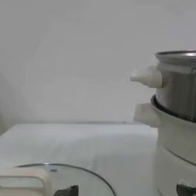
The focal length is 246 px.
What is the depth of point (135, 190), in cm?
42.1
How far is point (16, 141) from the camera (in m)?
0.625
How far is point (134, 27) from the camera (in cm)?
65.5
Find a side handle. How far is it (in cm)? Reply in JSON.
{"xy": [147, 77], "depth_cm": 34.5}
